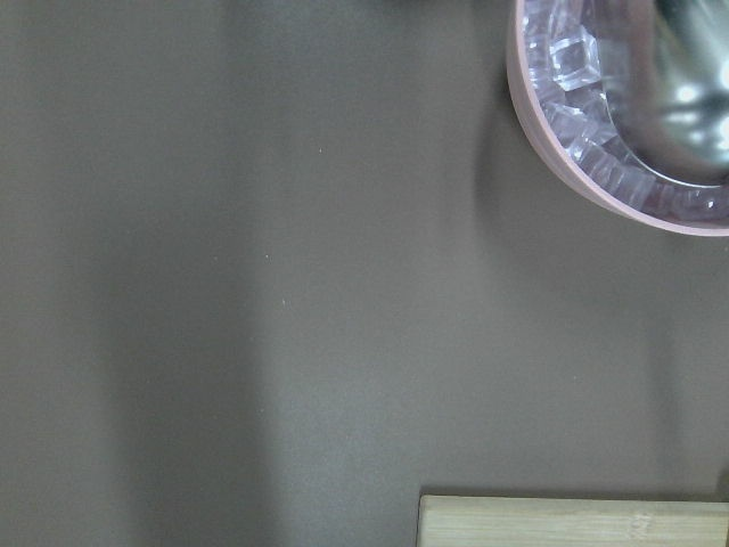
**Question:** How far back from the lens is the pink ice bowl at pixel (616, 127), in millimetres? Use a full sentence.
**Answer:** Seen from the camera, the pink ice bowl at pixel (616, 127) lies at a depth of 279 millimetres.

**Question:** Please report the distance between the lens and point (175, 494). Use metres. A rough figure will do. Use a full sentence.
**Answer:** Relative to the camera, point (175, 494) sits at a depth of 0.34 metres.

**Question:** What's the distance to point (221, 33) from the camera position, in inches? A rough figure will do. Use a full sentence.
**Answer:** The distance between the lens and point (221, 33) is 13 inches.

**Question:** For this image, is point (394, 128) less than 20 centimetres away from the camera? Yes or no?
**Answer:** no

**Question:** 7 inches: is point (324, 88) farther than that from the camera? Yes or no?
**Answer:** yes

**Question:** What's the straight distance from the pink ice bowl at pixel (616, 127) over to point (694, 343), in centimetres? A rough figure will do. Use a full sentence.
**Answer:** Measured point to point, the pink ice bowl at pixel (616, 127) and point (694, 343) are 17 centimetres apart.

